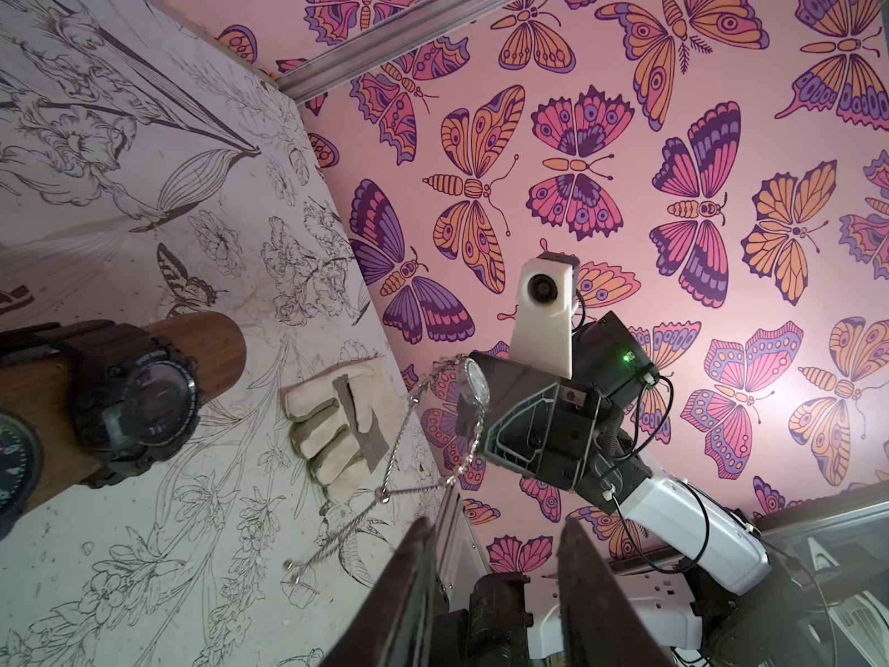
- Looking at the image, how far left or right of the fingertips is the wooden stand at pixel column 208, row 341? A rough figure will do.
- left 7 inches
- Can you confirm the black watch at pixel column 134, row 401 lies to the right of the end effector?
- no
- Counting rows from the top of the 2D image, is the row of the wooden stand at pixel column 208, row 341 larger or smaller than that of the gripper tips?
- smaller
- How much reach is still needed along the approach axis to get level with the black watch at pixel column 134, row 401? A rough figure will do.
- ~3 inches
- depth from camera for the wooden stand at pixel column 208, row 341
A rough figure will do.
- ~9 inches
